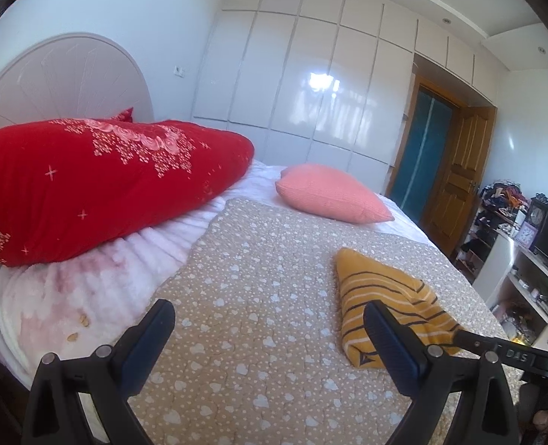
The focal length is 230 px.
Point to the big red pillow, then give the depth in cm.
(95,186), 29.6 centimeters

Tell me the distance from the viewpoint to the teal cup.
Not in frame

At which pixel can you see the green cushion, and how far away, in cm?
Not in frame

Please tell me the depth of the pink cushion as seen from the camera.
73.7 centimeters

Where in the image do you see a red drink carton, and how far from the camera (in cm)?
Red drink carton not found

